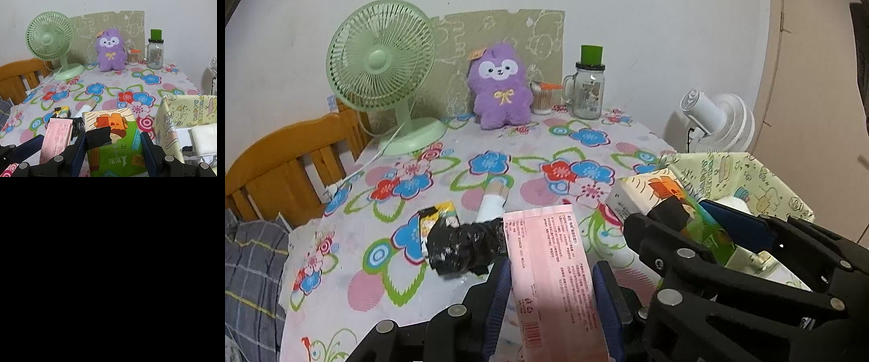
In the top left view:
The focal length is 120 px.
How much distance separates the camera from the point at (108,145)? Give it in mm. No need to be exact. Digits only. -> 96
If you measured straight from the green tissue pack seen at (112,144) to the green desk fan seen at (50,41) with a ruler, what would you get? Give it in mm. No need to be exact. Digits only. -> 471
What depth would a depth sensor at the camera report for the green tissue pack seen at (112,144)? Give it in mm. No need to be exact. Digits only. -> 97
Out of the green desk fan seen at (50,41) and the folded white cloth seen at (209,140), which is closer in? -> folded white cloth
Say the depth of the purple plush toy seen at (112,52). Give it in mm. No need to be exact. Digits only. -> 550
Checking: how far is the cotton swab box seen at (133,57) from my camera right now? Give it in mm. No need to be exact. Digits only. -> 597
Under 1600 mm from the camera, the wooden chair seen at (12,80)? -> Yes
